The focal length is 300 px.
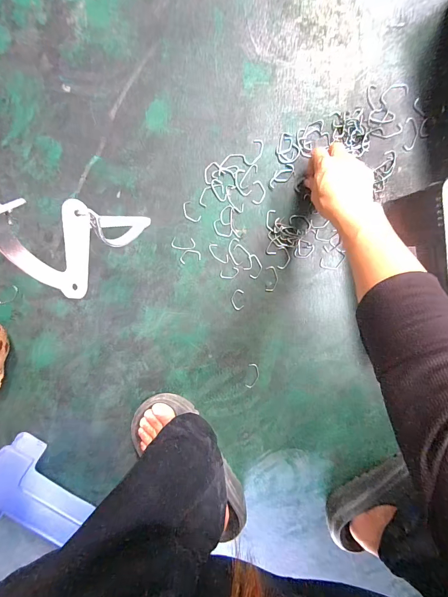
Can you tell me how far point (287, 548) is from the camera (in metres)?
0.524

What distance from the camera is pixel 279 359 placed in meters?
0.475

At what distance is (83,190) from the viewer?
0.433 m

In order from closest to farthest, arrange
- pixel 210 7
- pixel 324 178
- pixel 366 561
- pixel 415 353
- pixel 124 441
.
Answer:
pixel 415 353
pixel 324 178
pixel 210 7
pixel 124 441
pixel 366 561

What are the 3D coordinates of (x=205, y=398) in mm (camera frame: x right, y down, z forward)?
(-29, 161, 484)

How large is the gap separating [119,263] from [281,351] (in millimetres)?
283

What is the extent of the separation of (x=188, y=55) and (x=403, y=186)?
0.351 m

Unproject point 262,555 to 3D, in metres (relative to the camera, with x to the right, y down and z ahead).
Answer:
(0.066, 0.442, 0.518)

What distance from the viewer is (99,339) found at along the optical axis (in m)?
0.466

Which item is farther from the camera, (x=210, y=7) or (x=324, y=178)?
(x=210, y=7)

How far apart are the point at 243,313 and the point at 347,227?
200 mm

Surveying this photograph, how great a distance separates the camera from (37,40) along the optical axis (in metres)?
0.406

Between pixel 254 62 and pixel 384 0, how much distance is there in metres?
0.189

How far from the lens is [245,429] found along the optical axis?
0.491 metres

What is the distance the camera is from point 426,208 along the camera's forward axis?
0.365 meters

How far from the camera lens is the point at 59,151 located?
424 mm

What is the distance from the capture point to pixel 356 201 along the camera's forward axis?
339mm

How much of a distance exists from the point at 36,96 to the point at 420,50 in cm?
53.0

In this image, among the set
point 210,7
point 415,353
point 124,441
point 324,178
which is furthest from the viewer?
point 124,441

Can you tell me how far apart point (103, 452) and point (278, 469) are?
0.288 meters

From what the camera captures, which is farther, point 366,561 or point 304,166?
point 366,561

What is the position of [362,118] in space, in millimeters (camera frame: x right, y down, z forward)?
(192, -250, 418)

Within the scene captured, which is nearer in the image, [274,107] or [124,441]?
[274,107]
